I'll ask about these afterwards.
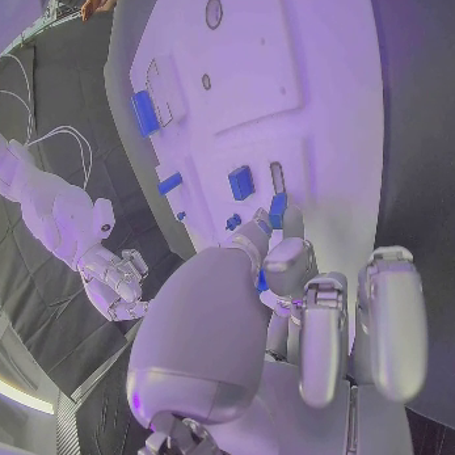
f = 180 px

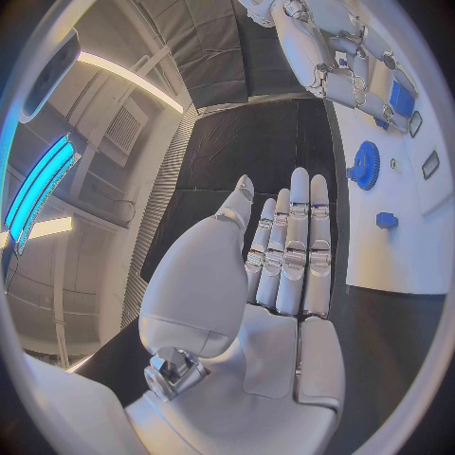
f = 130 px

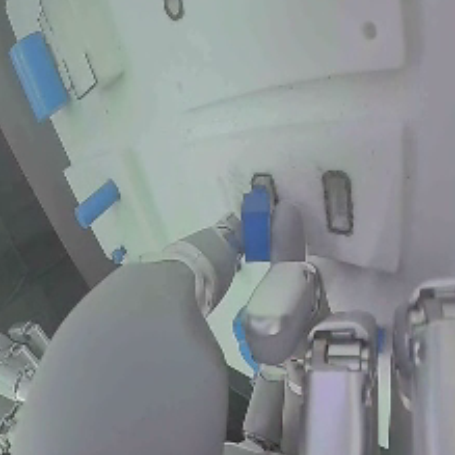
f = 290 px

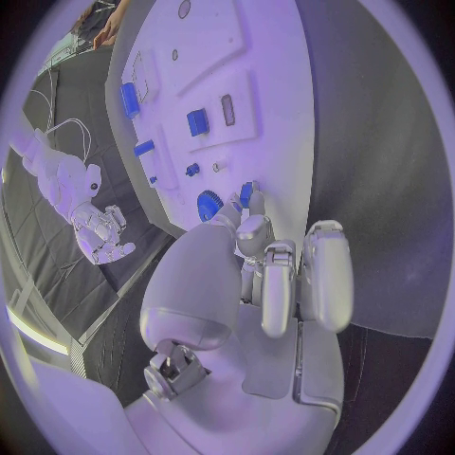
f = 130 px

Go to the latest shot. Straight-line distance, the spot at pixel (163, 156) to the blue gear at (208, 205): 11.9 centimetres.
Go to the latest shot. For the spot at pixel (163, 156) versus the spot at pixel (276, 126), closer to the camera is the spot at pixel (276, 126).
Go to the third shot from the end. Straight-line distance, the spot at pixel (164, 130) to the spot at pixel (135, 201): 104.9 centimetres.
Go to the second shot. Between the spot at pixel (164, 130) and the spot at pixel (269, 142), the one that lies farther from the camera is the spot at pixel (164, 130).
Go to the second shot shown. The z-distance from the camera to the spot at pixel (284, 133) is 77.4 centimetres.
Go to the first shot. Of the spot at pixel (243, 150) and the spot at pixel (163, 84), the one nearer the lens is the spot at pixel (243, 150).
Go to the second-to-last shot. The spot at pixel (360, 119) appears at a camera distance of 9.2 centimetres.
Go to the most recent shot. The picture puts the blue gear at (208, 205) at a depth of 18.9 centimetres.
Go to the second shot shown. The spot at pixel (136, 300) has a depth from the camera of 122.2 centimetres.
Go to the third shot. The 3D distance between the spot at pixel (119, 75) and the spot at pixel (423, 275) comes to 18.9 centimetres.
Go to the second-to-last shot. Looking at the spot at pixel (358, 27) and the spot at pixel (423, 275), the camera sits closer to the spot at pixel (358, 27).
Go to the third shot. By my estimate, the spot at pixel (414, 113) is 8.1 centimetres from the camera.
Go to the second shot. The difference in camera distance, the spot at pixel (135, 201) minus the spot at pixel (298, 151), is 91.0 centimetres.
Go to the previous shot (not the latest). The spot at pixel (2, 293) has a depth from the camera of 85.6 centimetres.
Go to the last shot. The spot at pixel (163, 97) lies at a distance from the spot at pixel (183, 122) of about 5.7 centimetres.
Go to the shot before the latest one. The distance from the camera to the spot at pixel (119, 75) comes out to 16.7 centimetres.
